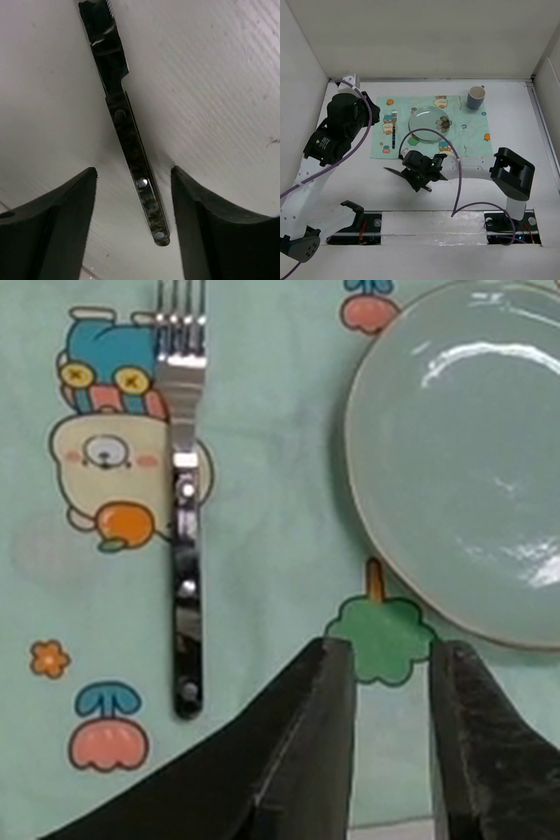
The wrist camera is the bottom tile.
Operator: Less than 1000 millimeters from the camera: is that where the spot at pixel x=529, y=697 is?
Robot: Yes
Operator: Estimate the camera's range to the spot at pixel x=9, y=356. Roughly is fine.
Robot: Maybe 496 millimeters.
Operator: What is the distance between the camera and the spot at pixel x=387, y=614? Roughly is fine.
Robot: 504 millimeters or so.
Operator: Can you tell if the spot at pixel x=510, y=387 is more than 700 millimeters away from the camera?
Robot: No
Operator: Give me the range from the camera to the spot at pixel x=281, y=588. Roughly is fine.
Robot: It's 496 millimeters away.
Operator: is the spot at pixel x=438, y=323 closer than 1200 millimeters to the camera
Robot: Yes
